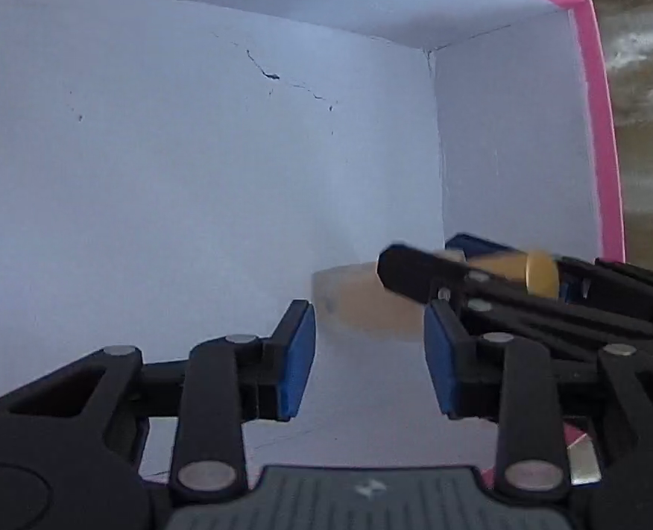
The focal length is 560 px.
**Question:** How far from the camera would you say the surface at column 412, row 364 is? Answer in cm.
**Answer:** Approx. 30.0 centimeters.

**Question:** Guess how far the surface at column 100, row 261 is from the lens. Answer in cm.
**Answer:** Approx. 20.1 centimeters.

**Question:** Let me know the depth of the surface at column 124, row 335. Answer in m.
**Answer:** Approx. 0.207 meters.

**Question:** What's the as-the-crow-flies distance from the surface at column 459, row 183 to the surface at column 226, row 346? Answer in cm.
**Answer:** Approx. 23.4 centimeters.

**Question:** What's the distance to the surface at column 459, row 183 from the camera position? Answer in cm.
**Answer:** Approx. 30.8 centimeters.

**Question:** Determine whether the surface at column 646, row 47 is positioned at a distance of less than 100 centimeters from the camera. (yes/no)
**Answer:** Yes.

